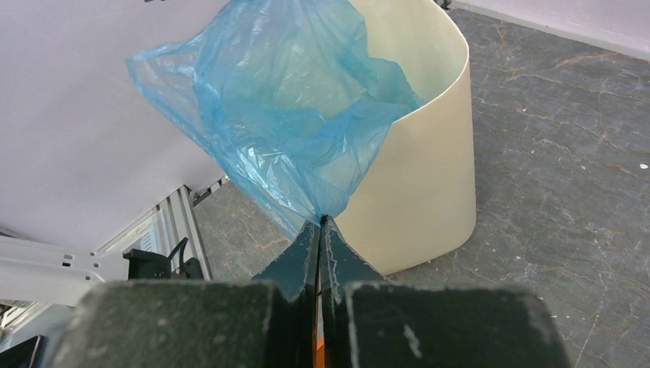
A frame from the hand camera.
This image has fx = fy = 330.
Compute the depth of point x=559, y=175 in camera coordinates. In mm, please. Answer in JSON. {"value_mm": 415}
is the camera less than 300 mm away from point x=123, y=227
Answer in JSON. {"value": false}
Check whether the distance from the camera to point x=474, y=323 is below 50 mm. Answer in JSON. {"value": true}
Estimate how far from the lens point x=87, y=175 is. In mm, please. Answer in JSON. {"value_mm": 641}
How far from the camera would you say point x=582, y=55 is (mm)? Answer in JSON. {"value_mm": 499}
